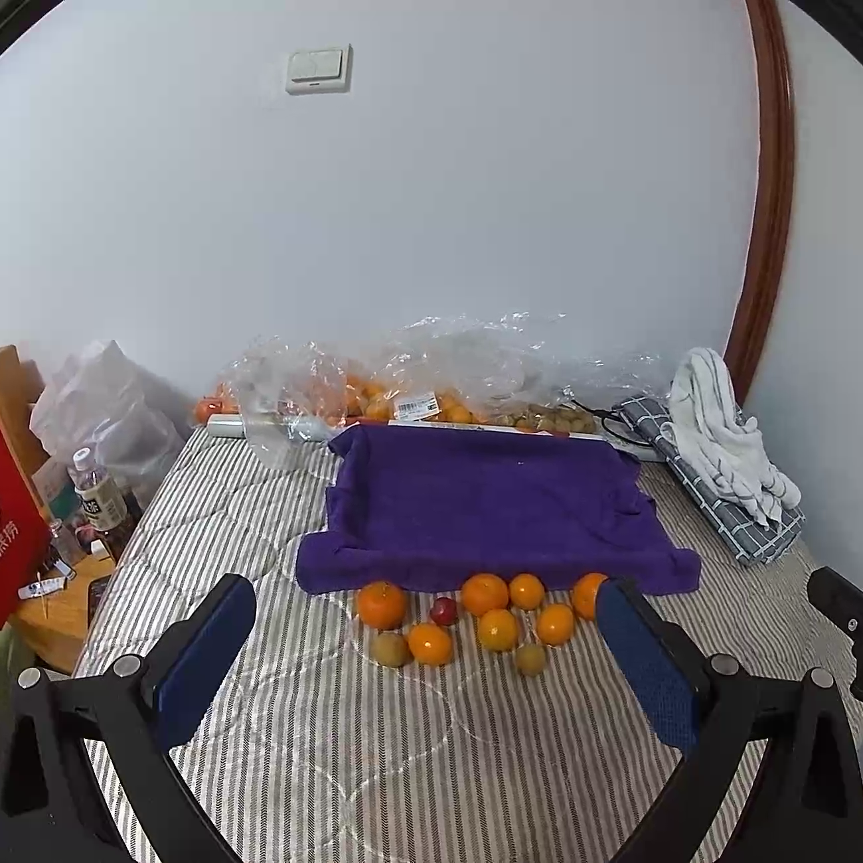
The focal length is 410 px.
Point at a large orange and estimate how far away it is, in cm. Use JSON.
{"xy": [483, 591], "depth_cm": 32.0}
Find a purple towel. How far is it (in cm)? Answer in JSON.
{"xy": [424, 508], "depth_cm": 42.9}
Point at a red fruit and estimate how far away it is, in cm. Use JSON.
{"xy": [442, 613], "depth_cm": 31.2}
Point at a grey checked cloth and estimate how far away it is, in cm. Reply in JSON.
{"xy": [752, 544], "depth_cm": 37.4}
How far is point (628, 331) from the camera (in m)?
0.616
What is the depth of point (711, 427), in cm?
45.7
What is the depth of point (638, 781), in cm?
19.9
